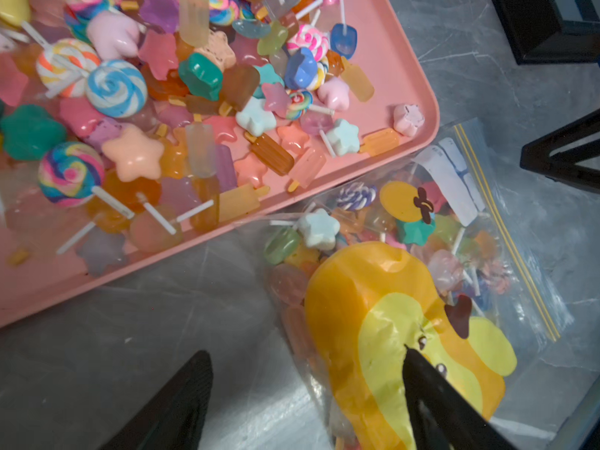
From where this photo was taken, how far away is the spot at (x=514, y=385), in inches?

7.2

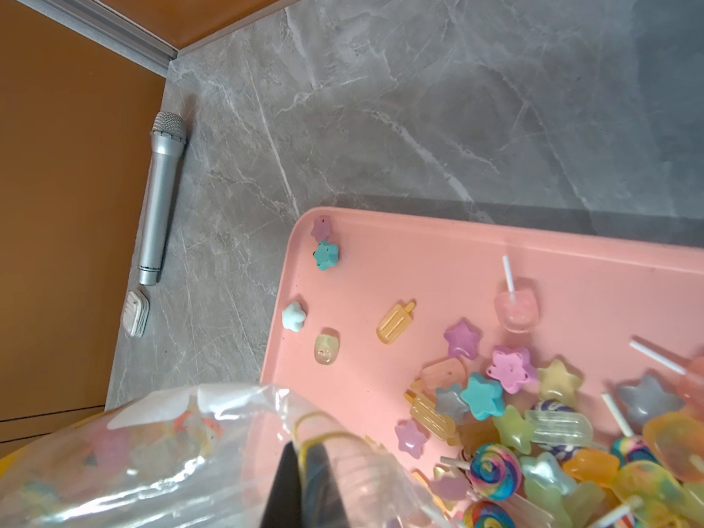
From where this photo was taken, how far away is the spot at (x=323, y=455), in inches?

3.3

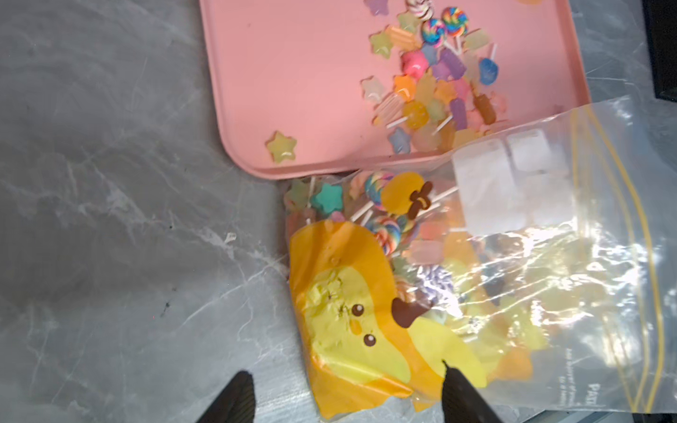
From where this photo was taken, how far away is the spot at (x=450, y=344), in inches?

7.1

